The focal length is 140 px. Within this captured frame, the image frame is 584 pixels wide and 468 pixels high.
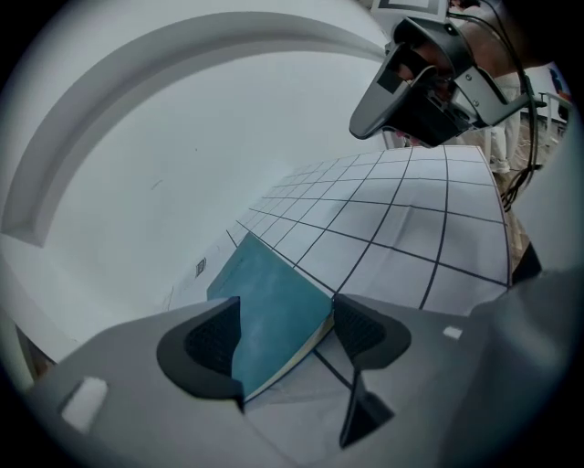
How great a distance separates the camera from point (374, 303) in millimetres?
66

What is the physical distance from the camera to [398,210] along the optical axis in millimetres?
144

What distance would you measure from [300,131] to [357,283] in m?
0.686

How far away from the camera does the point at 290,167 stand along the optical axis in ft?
1.892

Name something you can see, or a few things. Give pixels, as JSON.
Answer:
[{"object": "notebook", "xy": [270, 297]}]

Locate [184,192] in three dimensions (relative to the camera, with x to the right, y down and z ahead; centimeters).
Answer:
(-35.2, -13.3, 37.9)

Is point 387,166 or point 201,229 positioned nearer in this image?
point 387,166

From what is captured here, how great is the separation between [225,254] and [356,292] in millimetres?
319

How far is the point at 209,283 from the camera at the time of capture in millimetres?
277

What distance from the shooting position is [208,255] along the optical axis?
40.9 cm

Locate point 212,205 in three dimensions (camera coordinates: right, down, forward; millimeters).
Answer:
(-278, -96, 440)

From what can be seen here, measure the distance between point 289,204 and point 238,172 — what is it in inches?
10.93

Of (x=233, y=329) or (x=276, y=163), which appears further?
(x=276, y=163)

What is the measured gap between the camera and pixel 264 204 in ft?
1.457

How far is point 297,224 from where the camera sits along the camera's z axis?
0.810 ft

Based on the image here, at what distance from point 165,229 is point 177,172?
0.637ft

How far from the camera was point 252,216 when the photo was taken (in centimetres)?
42.4

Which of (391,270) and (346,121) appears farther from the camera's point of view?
(346,121)
